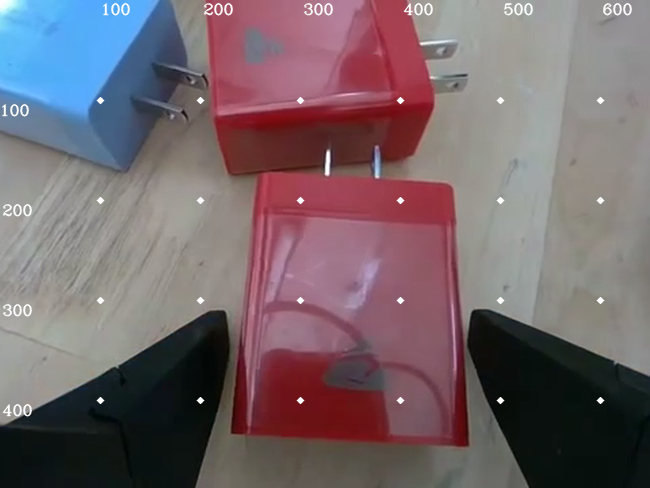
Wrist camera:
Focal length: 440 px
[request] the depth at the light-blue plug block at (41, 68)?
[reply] 10.0 centimetres
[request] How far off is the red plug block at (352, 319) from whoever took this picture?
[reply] 8.8 centimetres
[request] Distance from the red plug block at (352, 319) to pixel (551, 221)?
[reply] 6.7 centimetres
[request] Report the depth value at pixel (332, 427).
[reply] 8.2 centimetres
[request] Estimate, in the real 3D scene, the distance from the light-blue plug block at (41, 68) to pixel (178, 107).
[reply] 3.2 centimetres
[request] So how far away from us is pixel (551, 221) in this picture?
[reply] 12.0 centimetres
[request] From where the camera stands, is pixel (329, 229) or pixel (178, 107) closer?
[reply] Pixel (329, 229)
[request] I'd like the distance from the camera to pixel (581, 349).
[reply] 8.2 centimetres
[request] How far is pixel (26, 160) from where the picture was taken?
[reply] 11.3 centimetres
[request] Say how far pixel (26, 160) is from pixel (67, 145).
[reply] 1.4 centimetres
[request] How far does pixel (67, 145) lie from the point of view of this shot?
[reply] 11.1 centimetres
